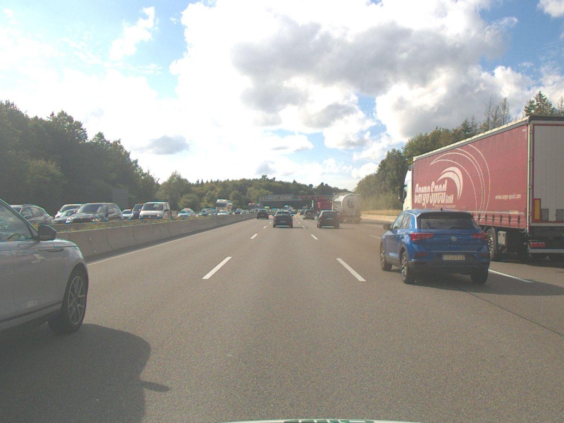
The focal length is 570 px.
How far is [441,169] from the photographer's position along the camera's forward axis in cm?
2360

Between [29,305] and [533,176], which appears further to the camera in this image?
[533,176]

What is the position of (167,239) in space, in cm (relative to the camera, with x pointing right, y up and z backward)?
(-562, -132, -2808)

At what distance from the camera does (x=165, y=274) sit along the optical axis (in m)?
13.3

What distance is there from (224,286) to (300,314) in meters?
3.39

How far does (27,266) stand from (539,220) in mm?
12606

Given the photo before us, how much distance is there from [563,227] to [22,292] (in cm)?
1266

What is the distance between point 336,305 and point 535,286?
487 centimetres

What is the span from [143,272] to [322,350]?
28.0 feet

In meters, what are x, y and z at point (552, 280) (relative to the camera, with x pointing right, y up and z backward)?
(6.02, -1.47, -12.49)

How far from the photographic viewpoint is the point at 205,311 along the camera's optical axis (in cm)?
859

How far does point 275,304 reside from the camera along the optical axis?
366 inches

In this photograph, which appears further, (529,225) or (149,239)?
(149,239)

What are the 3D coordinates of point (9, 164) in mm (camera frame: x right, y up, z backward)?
(-33177, 5512, -70401)

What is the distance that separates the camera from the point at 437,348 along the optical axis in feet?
20.7

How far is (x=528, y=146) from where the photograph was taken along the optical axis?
1500 cm

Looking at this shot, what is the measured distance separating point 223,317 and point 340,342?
7.18ft

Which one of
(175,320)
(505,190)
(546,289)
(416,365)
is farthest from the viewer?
(505,190)

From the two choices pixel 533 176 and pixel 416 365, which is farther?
pixel 533 176

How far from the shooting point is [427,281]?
35.2 ft

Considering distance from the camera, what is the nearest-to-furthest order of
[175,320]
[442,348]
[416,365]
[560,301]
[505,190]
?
[416,365] → [442,348] → [175,320] → [560,301] → [505,190]

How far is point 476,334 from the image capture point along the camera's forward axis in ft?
22.9

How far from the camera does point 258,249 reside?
21.6 meters
